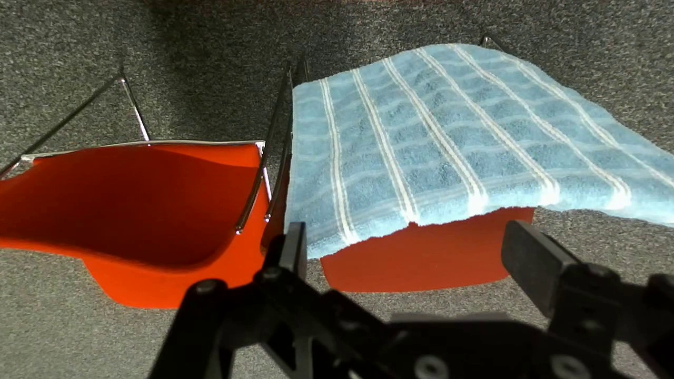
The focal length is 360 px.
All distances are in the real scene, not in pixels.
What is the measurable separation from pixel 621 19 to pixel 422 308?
48.23 inches

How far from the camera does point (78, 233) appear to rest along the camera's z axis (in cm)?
37.1

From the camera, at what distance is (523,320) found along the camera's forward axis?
1.642m

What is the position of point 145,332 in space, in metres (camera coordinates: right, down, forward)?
(-0.889, 0.687, 1.719)

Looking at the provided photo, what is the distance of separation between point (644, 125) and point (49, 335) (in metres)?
2.548

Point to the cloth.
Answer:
[447, 142]

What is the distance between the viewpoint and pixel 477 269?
2.630ft

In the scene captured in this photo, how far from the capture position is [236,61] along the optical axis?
98.3 cm

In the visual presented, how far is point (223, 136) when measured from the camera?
43.79 inches

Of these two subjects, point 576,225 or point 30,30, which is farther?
point 576,225

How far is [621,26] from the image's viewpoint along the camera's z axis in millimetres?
927

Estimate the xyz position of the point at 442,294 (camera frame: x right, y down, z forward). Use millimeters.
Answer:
(474, 453, 1545)

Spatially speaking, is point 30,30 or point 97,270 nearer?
point 97,270

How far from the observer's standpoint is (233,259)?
30.19 inches

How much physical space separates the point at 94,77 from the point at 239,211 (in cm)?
82.3

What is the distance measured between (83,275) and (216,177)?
4.283 feet

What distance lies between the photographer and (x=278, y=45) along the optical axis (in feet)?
3.147

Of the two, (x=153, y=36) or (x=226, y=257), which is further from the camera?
(x=153, y=36)
